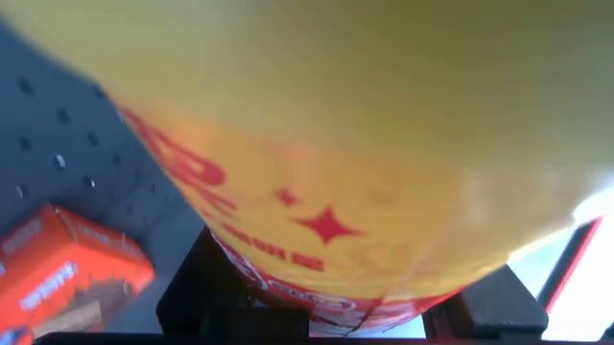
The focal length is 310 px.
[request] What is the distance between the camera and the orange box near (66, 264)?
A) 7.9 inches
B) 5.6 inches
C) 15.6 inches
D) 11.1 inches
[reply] A)
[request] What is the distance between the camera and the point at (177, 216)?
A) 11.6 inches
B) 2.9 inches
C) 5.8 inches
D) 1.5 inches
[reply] A)
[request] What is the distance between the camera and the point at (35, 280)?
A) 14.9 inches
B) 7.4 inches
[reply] B)
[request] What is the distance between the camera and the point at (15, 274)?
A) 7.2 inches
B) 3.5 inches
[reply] A)
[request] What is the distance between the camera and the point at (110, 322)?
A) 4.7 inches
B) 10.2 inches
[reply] B)
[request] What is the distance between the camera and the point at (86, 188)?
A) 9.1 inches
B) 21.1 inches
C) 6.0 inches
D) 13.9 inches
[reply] A)
